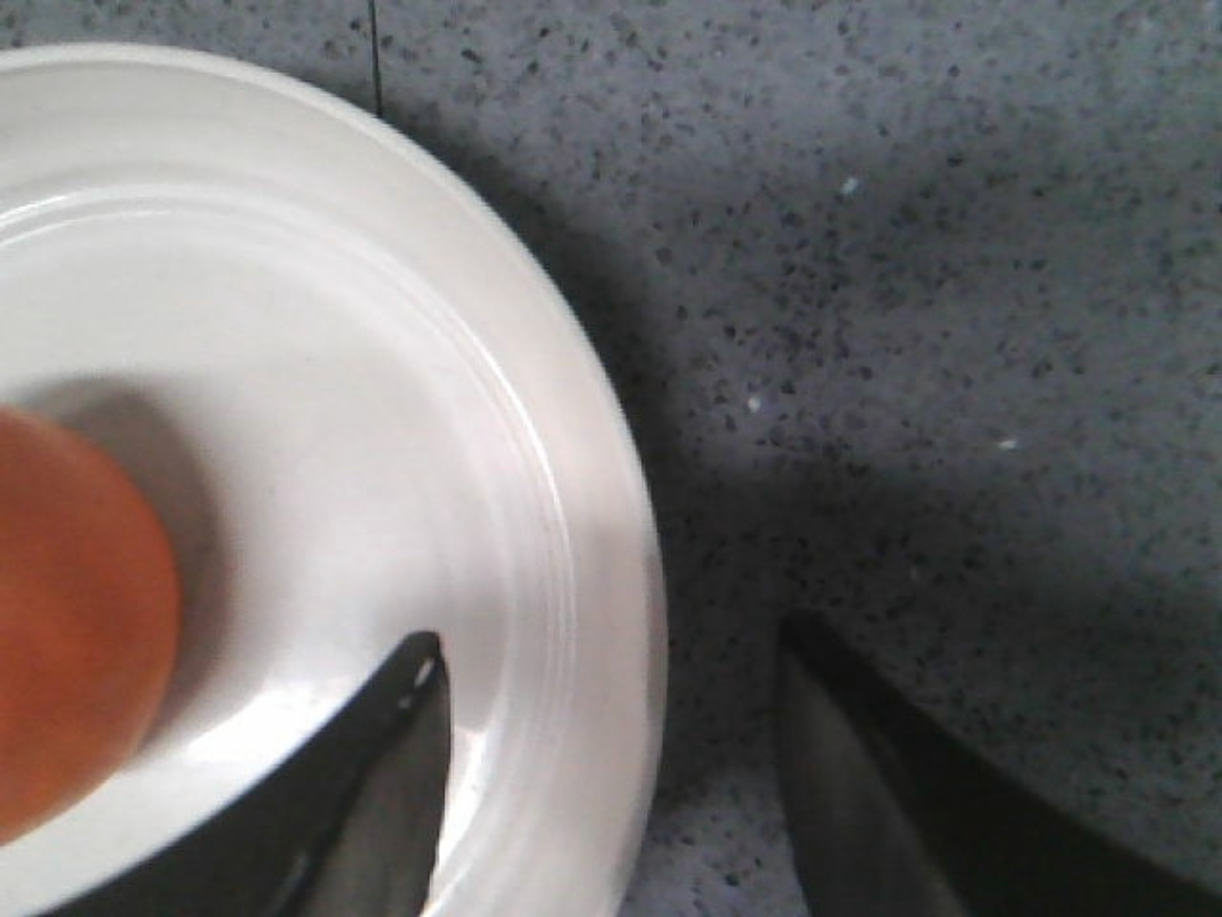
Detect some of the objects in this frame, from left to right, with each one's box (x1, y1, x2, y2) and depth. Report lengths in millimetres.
1. white plate: [0, 46, 664, 917], 186 mm
2. orange round object: [0, 407, 179, 842], 142 mm

